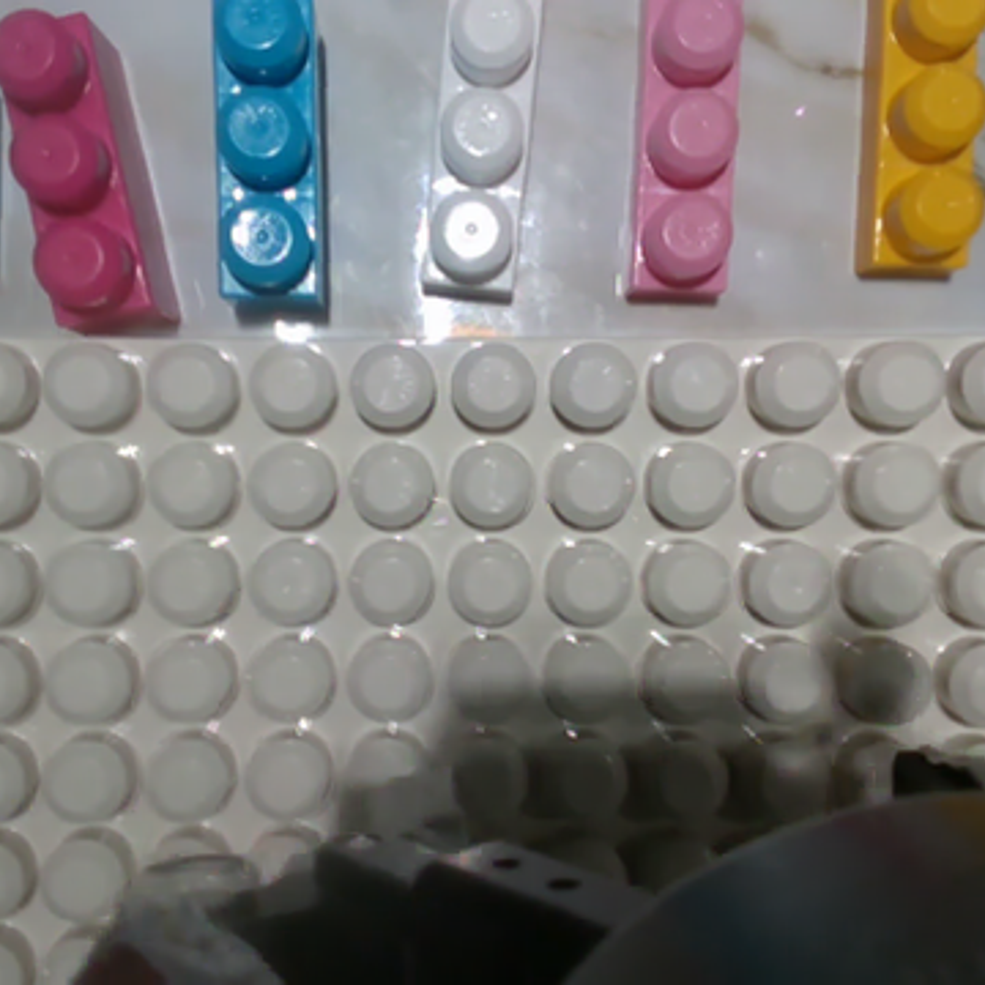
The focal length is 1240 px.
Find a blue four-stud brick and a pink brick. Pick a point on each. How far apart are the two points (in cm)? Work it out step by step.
Blue four-stud brick: pixel (253, 258), depth ~ 36.8 cm
Pink brick: pixel (99, 261), depth ~ 36.8 cm
Gap in the image plane ~ 4.5 cm
Depth gap = 36.8 - 36.8 = 0.0 cm
Distance = sqrt(gap in the image plane**2 + depth gap**2) = sqrt(4.5**2 + 0.0**2) = 4.5 cm
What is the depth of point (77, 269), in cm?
36.8
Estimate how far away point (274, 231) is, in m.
0.369
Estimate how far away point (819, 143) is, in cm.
42.2
